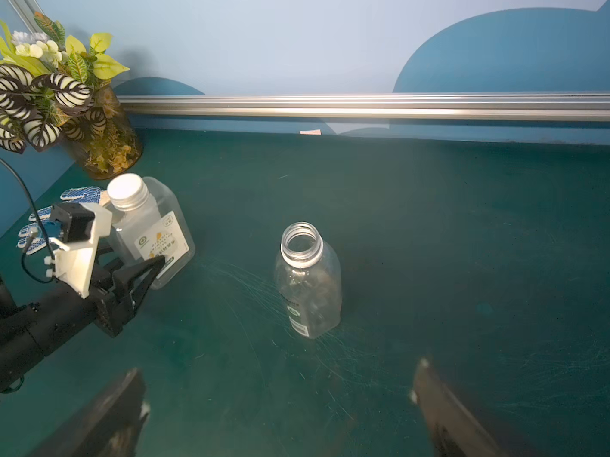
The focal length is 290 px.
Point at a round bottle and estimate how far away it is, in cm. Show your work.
Position in the image: (309, 281)
Edge pixels: (278, 290), (340, 267)
Size in the image = √((340 − 278)² + (290 − 267)²) = 66 px
True size ≈ 7.1 cm
Distance from the camera = focal length × true size ÷ size in the image = 290 × 7.1 ÷ 66 = 31.2 cm
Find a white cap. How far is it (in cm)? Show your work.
Position in the image: (127, 191)
Edge pixels: (119, 175), (136, 209)
Size in the image = √((136 − 119)² + (209 − 175)²) = 38 px
True size ≈ 4.5 cm
Distance from the camera = focal length × true size ÷ size in the image = 290 × 4.5 ÷ 38 = 34.3 cm
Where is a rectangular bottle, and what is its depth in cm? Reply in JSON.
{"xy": [170, 240], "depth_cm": 40.1}
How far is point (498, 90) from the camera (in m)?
0.476
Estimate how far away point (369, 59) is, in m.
0.514
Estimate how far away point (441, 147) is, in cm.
54.8
